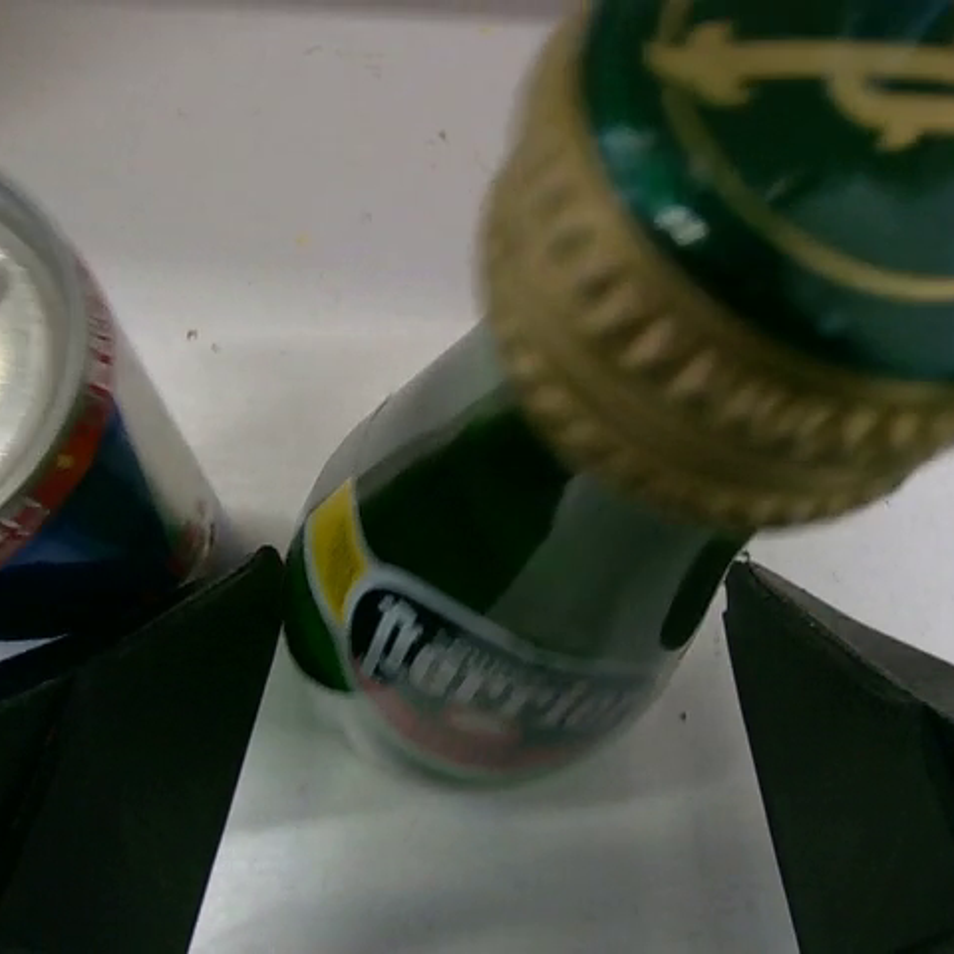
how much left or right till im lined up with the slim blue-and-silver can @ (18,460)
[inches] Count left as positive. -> 1.7
